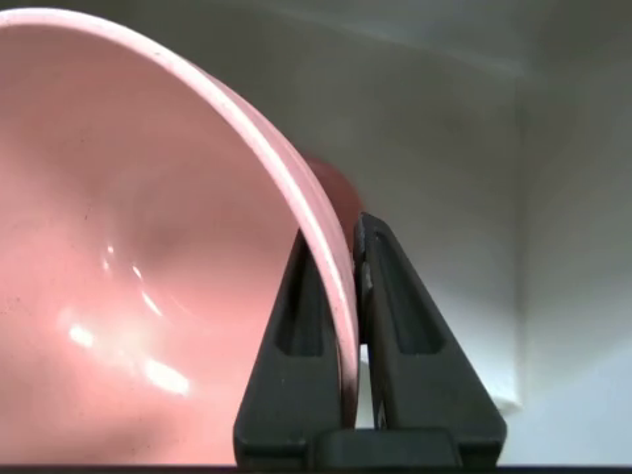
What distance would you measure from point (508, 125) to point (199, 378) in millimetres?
463

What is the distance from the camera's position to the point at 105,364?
0.522ft

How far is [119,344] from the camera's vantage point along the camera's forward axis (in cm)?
16.2

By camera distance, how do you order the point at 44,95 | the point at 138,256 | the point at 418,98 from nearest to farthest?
the point at 44,95 → the point at 138,256 → the point at 418,98

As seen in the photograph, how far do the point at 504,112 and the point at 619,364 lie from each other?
1.201 feet

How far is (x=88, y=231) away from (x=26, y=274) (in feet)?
0.08

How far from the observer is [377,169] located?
43.3cm

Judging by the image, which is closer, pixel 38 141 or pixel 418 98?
pixel 38 141

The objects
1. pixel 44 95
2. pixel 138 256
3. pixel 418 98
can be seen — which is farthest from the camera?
pixel 418 98

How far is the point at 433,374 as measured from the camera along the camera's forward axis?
0.07 m

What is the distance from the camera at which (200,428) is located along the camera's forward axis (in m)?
0.15

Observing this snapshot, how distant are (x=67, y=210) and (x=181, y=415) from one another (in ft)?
0.28

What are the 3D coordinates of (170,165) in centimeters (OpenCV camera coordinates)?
(-5.1, -2.5, 14.9)

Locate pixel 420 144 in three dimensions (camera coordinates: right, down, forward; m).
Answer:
(0.112, -0.100, 0.461)

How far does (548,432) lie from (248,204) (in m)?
0.24

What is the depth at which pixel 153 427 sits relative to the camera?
0.15 m

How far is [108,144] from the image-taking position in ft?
0.47

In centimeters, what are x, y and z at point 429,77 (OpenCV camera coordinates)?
(14.3, -20.1, 53.7)

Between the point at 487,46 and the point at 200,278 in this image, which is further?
the point at 487,46

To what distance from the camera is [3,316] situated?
0.14m

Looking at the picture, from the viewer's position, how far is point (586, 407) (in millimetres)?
234

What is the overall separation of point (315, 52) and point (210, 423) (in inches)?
19.61
